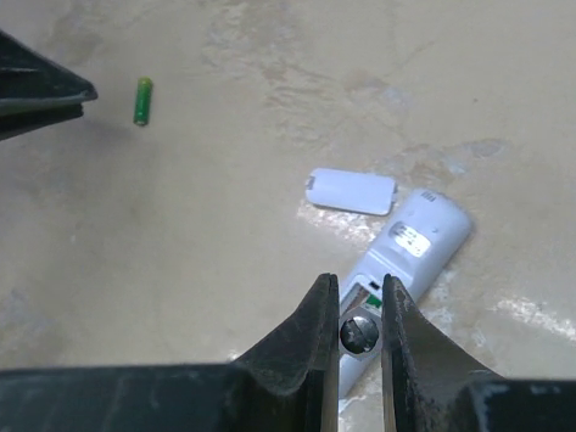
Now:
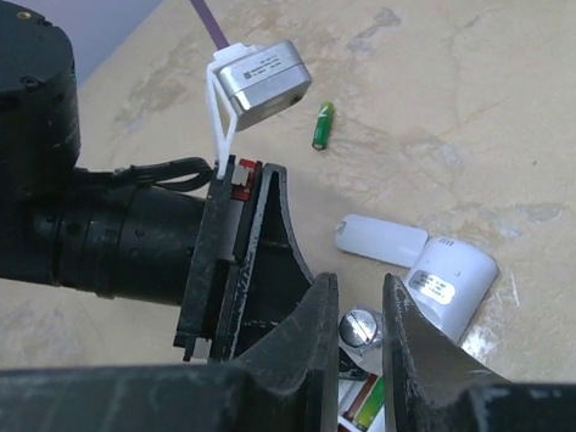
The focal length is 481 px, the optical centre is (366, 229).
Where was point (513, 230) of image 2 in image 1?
[461, 167]
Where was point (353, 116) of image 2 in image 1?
[293, 61]
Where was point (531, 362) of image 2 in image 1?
[487, 284]
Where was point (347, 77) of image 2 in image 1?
[279, 18]
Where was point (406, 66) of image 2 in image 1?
[339, 4]
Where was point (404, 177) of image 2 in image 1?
[353, 122]
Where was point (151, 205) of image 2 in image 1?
moved
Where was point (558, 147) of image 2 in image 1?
[495, 83]
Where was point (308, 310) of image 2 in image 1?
on the gripper
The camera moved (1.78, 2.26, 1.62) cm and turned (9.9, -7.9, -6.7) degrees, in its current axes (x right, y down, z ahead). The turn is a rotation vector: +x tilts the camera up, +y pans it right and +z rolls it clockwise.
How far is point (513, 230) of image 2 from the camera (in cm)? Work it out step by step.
Match in image 1: (461, 167)
Lens distortion: small
Without the rotation = (461, 167) rotated by (-9.9, 7.9, 6.7) degrees = (534, 265)
Shift in y = 265 - 230 = 35 px
Pixels from centre = 265 - 229 = 36 px
Depth = (focal length × move down - pixels from centre × move ahead) / shift = (481 × 2.26 - 36 × 1.62) / 35 = (1087.06 - 58.32) / 35 = 1028.74 / 35 = 29.4 cm
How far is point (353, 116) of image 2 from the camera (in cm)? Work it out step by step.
Match in image 1: (293, 61)
Lens distortion: small
Without the rotation = (293, 61) rotated by (-9.9, 7.9, 6.7) degrees = (376, 148)
Shift in y = 148 - 116 = 32 px
Pixels from centre = 148 - 229 = -81 px
Depth = (focal length × move down - pixels from centre × move ahead) / shift = (481 × 2.26 - (-81) × 1.62) / 32 = (1087.06 - (-131.22)) / 32 = 1218.28 / 32 = 38.1 cm
